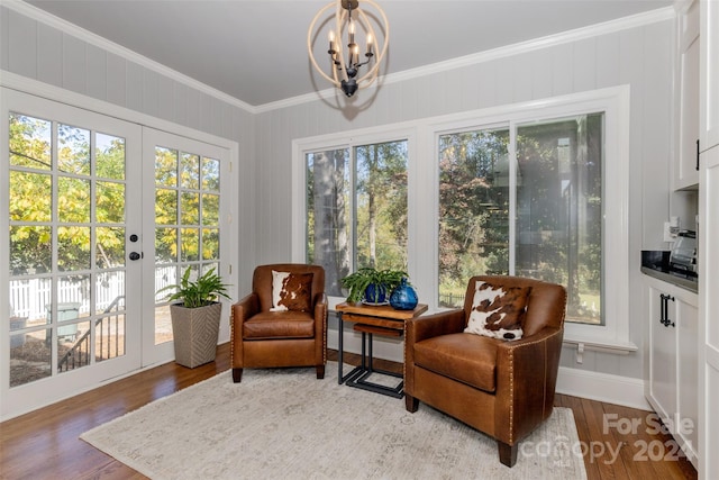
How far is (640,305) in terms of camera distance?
2.31 m

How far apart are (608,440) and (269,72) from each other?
360 cm

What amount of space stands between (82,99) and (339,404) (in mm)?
2804

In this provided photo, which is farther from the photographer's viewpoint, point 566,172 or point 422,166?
point 422,166

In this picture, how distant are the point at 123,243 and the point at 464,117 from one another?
9.67ft

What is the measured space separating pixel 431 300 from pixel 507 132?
1.51m

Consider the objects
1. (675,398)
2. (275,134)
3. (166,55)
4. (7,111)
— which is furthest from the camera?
(275,134)

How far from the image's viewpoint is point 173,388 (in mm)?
2570

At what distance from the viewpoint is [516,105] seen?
105 inches

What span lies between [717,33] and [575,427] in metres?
2.01

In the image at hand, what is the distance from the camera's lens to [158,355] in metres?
3.05

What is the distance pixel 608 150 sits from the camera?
2.41 m

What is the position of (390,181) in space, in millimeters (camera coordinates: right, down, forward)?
(289, -547, 3260)

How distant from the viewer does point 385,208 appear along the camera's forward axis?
3.28 meters

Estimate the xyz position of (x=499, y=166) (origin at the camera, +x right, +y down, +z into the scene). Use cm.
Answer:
(112, -58, 279)

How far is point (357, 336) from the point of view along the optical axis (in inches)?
132

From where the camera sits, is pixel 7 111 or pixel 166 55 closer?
pixel 7 111

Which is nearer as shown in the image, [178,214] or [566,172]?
[566,172]

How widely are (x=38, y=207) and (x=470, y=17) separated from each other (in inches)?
124

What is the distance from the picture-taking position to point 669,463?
1739 millimetres

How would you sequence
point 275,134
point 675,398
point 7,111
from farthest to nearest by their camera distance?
point 275,134 > point 7,111 > point 675,398

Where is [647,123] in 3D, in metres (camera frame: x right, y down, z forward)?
(1.90, -0.77, 2.30)

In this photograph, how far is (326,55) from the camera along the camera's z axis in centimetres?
289
